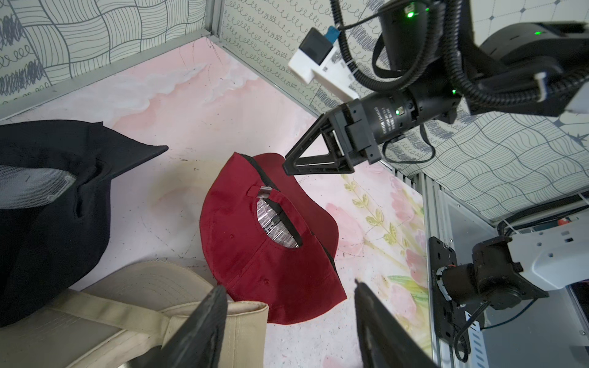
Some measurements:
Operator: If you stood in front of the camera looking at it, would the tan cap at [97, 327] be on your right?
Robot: yes
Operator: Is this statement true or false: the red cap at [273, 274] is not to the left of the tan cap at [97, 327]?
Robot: true
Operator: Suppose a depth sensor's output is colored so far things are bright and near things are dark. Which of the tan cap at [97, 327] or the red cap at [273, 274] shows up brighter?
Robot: the red cap
